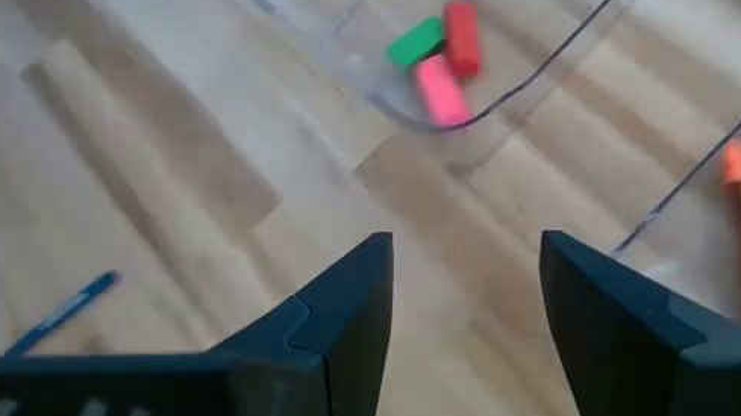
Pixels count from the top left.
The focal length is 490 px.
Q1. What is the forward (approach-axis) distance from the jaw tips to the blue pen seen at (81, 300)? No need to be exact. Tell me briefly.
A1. Roughly 173 millimetres ahead of the tips.

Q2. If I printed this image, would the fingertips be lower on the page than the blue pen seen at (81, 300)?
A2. No.

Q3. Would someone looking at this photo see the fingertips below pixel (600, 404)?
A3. No.

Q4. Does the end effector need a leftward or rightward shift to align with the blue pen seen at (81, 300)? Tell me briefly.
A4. Confirmed: left.

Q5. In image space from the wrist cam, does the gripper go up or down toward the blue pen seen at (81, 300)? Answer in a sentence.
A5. The gripper should go down.

